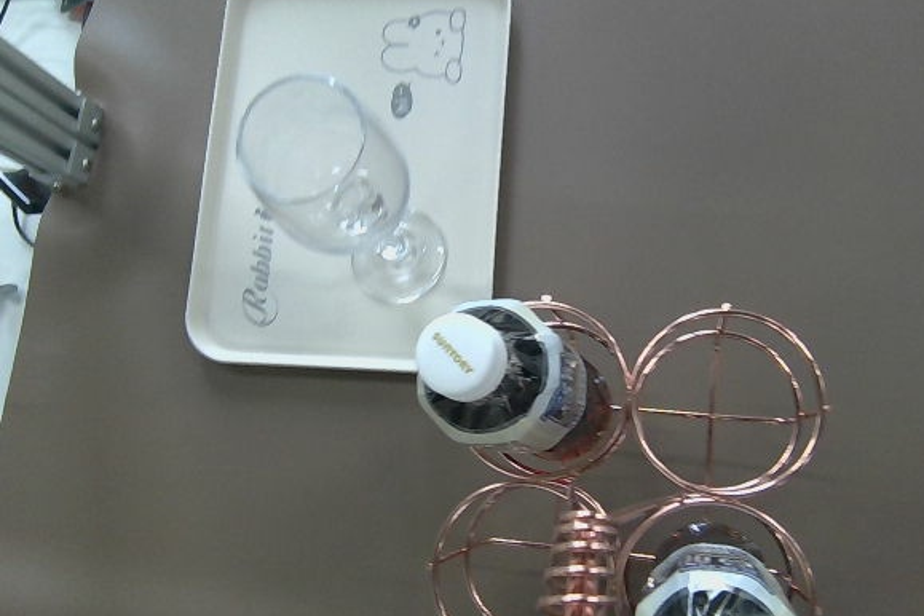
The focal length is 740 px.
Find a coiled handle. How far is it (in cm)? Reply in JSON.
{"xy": [578, 592], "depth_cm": 33.7}
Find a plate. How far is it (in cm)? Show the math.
Pixel: (463, 149)
Opposite edges: (207, 155), (500, 173)
Size in the image = sqrt((500 - 207)^2 + (173 - 155)^2) = 294 px
Actual size: about 21.0 cm
Depth = focal length * actual size / size in the image = 740 * 21.0 / 294 = 52.9 cm
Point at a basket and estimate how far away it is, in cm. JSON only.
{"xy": [730, 418], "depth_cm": 47.7}
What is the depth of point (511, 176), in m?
0.511
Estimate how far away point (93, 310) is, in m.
0.530
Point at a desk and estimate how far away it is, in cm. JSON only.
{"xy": [797, 149], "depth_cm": 49.3}
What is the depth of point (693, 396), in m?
0.485
